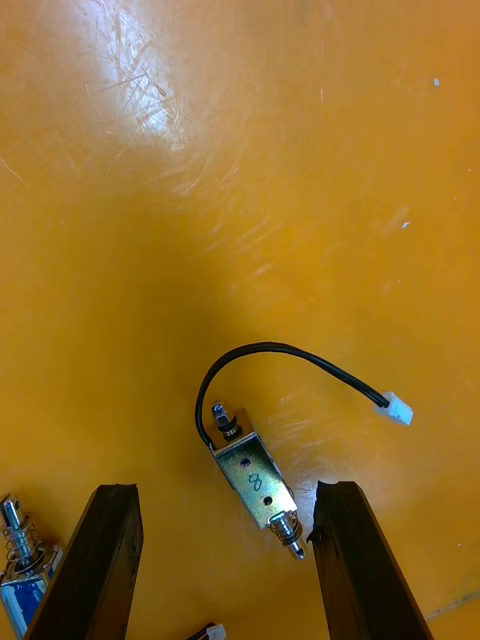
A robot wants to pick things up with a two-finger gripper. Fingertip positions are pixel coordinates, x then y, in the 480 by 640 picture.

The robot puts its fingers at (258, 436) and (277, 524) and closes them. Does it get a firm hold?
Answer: No

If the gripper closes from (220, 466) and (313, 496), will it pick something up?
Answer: No

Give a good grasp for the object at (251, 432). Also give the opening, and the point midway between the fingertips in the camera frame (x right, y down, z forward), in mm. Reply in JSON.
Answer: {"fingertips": [[216, 514], [313, 453]], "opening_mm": 38, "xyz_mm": [11, 57, 129]}

